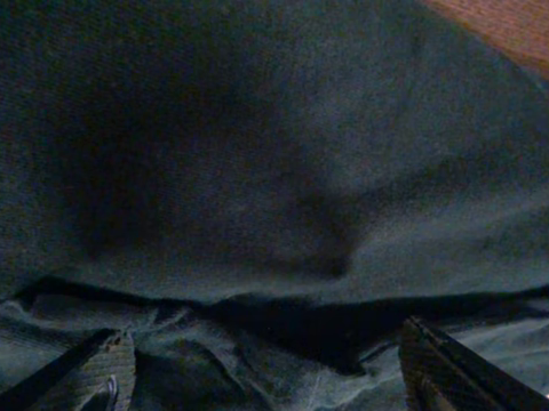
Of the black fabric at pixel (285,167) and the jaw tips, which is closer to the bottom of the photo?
the jaw tips
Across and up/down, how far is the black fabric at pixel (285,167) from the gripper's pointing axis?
0.2 inches to the right, 1.5 inches up
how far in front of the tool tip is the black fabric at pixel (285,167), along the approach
0.9 inches
